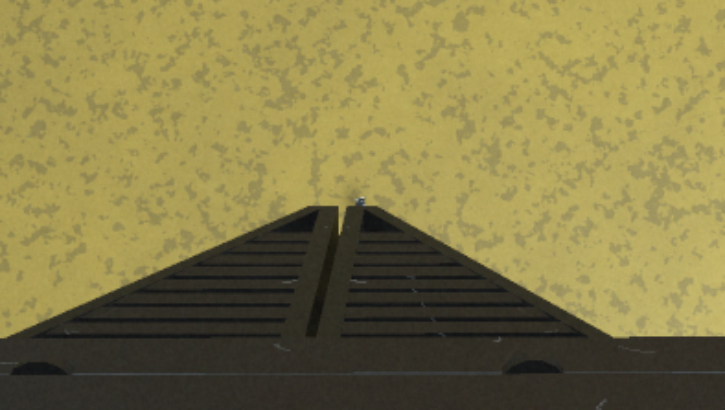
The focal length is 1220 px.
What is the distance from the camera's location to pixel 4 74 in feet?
1.29

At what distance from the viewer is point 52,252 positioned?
0.39m

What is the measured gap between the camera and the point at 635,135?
1.262 ft

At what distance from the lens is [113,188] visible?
0.39m

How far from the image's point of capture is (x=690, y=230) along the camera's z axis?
0.38 m

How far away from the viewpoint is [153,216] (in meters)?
0.39
